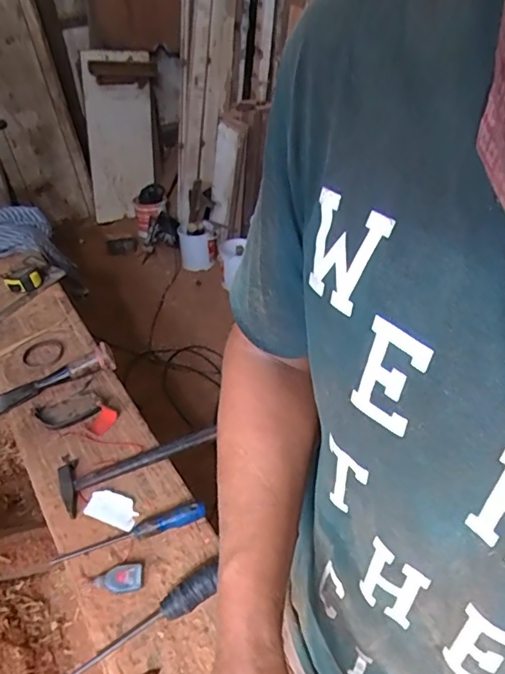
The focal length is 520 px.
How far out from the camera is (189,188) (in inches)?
104.69

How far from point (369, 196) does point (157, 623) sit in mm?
621

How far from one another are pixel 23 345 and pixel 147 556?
0.56 m

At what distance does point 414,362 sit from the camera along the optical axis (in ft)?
0.82

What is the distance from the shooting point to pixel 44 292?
1.20 metres

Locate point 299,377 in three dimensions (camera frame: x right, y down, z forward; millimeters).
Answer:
(41, 34, 444)

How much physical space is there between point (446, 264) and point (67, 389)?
34.27 inches

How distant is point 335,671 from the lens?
462 mm

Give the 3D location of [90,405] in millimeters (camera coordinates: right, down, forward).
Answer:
(-289, 122, 926)

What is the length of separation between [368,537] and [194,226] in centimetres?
234.2

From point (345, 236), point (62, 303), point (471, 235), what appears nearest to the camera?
point (471, 235)

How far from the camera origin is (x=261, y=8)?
8.143ft

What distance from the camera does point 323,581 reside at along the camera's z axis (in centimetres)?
39.4

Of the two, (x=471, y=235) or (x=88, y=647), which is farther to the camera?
(x=88, y=647)

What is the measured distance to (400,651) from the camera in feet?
1.09

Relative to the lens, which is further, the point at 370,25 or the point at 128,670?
the point at 128,670

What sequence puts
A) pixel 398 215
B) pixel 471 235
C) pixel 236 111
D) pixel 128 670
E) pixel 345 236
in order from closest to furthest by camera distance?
pixel 471 235
pixel 398 215
pixel 345 236
pixel 128 670
pixel 236 111

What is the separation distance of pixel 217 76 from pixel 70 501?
2.47m

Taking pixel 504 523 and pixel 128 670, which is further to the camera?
pixel 128 670

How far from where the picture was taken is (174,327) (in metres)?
2.31

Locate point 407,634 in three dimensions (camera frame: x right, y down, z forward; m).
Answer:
(0.096, 0.185, 0.323)

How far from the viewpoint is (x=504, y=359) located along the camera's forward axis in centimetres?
21.6

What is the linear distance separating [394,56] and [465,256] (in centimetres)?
10.0
